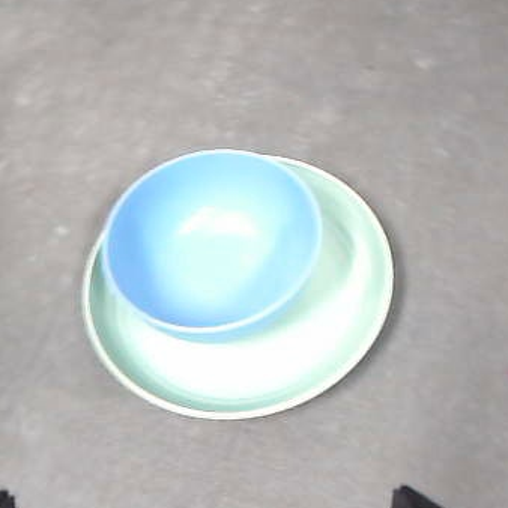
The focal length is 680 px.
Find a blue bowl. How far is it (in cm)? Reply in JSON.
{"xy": [212, 242], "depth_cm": 48.3}
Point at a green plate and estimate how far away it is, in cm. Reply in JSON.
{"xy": [311, 358], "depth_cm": 42.5}
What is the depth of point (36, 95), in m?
0.58
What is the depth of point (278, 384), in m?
0.42
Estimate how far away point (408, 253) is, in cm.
46.0
